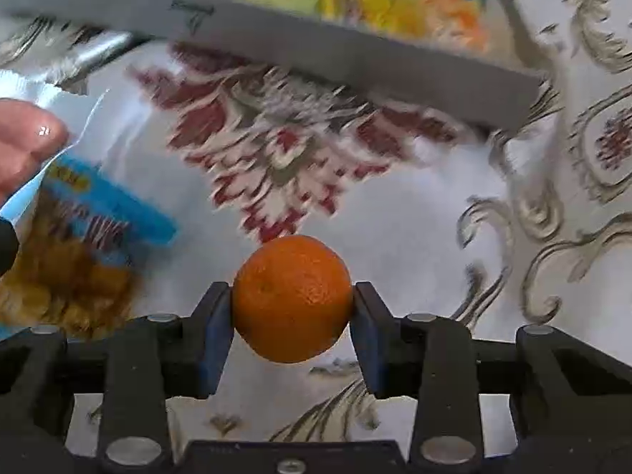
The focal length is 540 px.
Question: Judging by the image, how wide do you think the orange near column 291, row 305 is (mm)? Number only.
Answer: 32

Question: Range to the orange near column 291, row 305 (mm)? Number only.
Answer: 129

